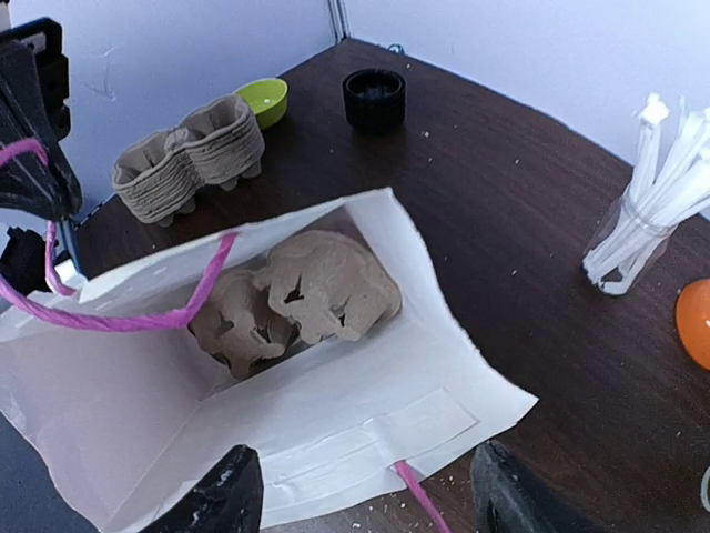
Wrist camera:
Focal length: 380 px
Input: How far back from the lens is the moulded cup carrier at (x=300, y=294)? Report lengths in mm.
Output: 301 mm
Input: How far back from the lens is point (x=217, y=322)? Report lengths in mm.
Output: 330 mm
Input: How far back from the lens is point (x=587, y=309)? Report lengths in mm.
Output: 358 mm
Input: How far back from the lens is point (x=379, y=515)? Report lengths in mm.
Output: 287 mm
